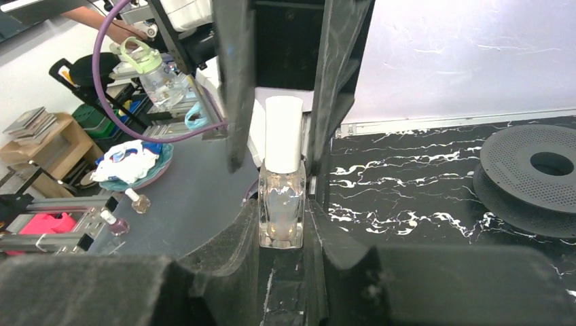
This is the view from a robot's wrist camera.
Would cropping away the right half of this picture keep the grey spool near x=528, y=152 in view?
Options: yes | no
no
When pixel columns are numbered from the left, which object has the smaller column index, the white cap near x=282, y=105 or the grey spool?
Options: the white cap | the grey spool
the white cap
Pulling a string tight with the white cap near x=282, y=105 as the anchor and the bottle near x=140, y=202 as the far end, which way does it stretch in the image, left or right?
Options: left | right
left
